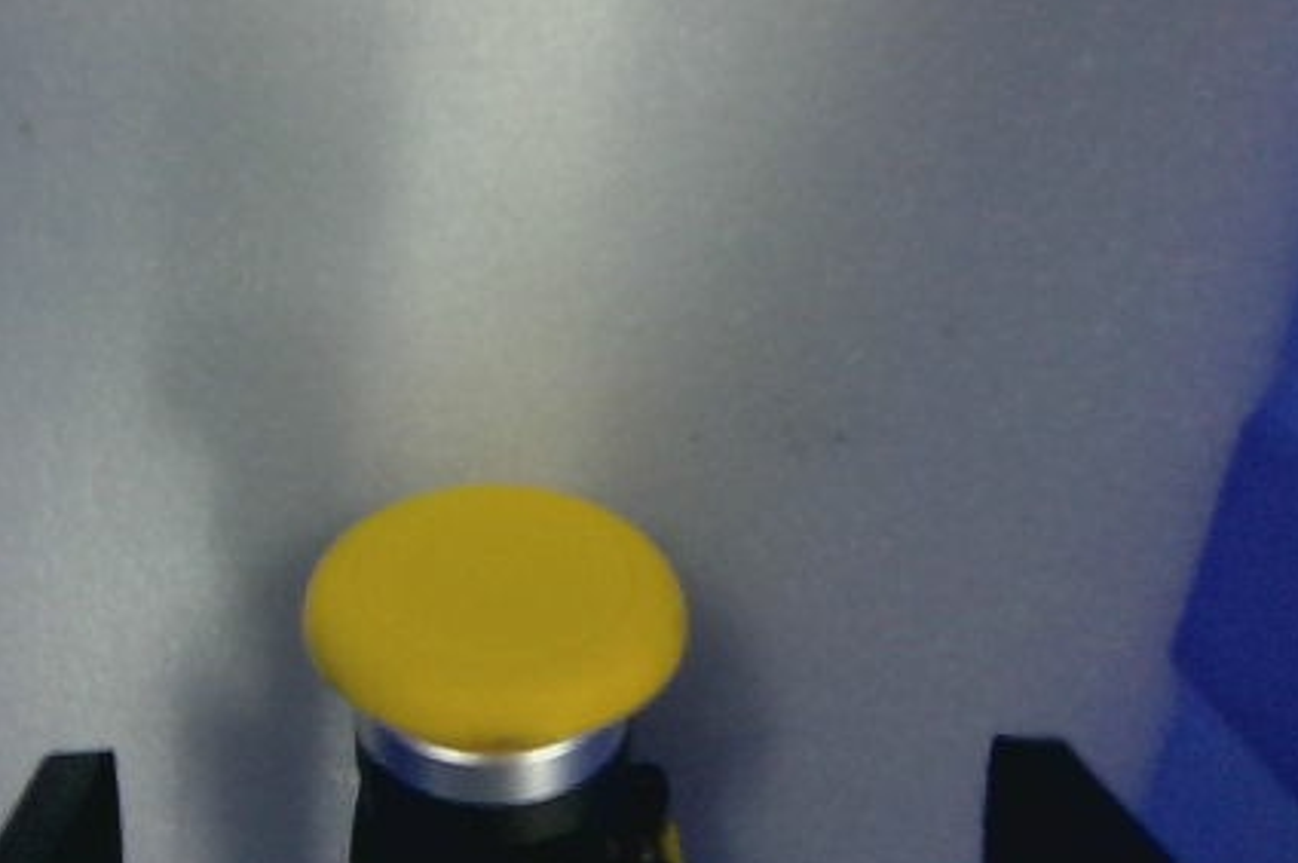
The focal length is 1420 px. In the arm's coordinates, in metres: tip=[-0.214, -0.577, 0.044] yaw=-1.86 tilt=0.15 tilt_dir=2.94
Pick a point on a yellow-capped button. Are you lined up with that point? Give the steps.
Yellow-capped button: at (491, 619)
Where the gripper would land: (545, 778)
Error right in the picture ≈ -0.007 m
Error up in the picture ≈ 0.026 m
Picture right, in the arm's axes = (cos(yaw), sin(yaw)) = (cos(-1.86), sin(-1.86)) = (-0.285, -0.958)
Picture up, in the arm's axes = (-sin(yaw), cos(yaw)) = (0.958, -0.285)
Move = error right × picture right + error up × picture up = -0.007 × (-0.285, -0.958) + 0.026 × (0.958, -0.285) = (0.027, -0.001) m
New position = tip + move = (-0.214, -0.577) + (0.027, -0.001) = (-0.187, -0.578) m
Distance to move = √(0.027² + (-0.001)²) = 0.027 m
Lined up (within 0.02 m)? 0.027 ≥ 0.02, so no
